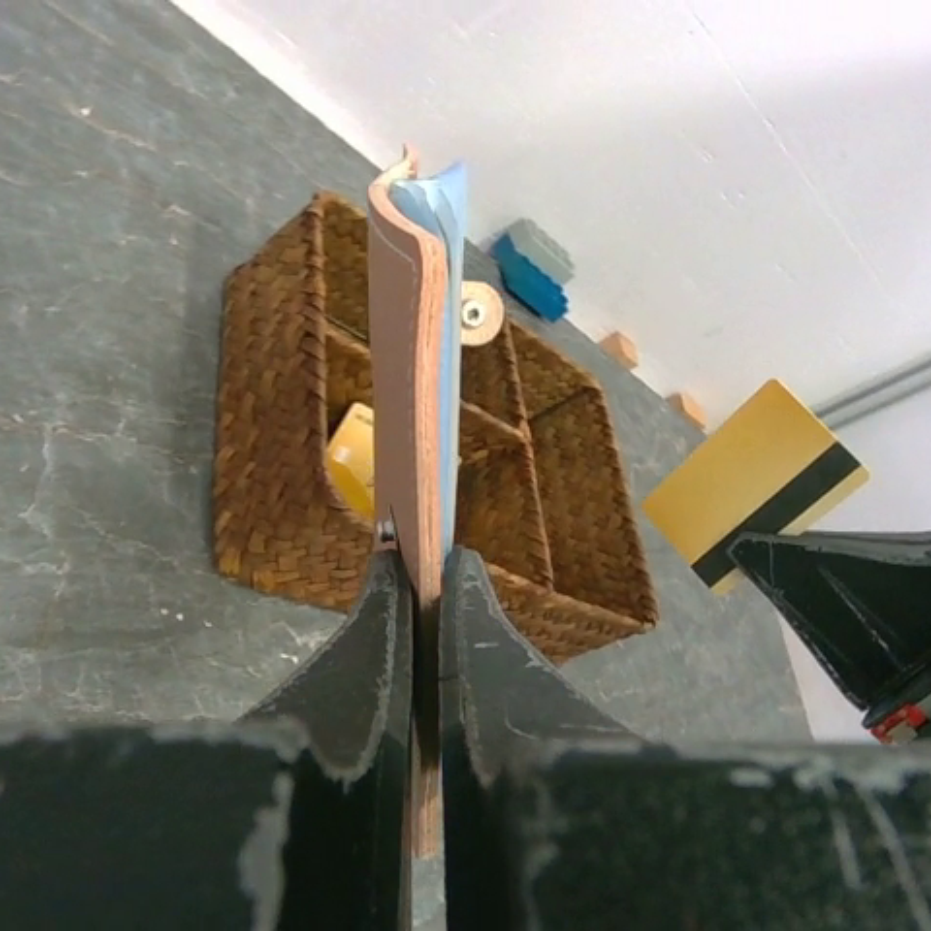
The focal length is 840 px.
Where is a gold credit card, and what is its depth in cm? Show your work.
Position in the image: (751, 476)
Opposite edges: (681, 553), (823, 425)
Size in pixels = sqrt((823 - 681)^2 + (553 - 425)^2) = 191 px
True size: about 8.1 cm
Depth = focal length * true size / size in pixels = 840 * 8.1 / 191 = 35.6 cm
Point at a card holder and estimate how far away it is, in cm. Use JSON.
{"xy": [417, 350], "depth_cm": 10.4}
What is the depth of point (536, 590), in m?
0.41
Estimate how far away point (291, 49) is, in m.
0.60
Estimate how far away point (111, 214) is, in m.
0.42
